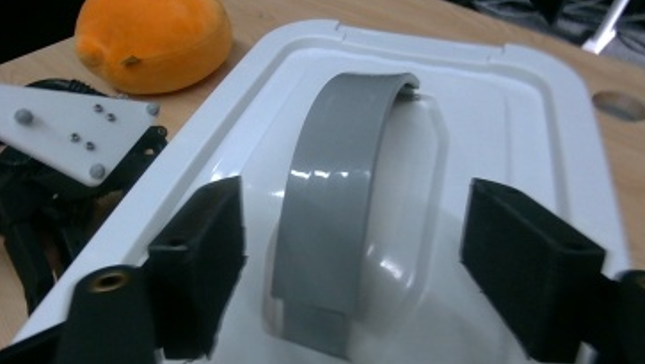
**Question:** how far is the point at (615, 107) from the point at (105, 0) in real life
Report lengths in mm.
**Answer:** Approximately 503 millimeters.

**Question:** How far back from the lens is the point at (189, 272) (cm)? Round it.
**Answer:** 7 centimeters or so.

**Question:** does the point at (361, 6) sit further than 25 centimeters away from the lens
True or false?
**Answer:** true

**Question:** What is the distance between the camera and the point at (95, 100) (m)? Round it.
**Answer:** Its depth is about 0.19 meters.

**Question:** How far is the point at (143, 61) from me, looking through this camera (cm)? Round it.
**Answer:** Somewhere near 35 centimeters.

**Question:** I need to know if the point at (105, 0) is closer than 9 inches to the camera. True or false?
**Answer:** false

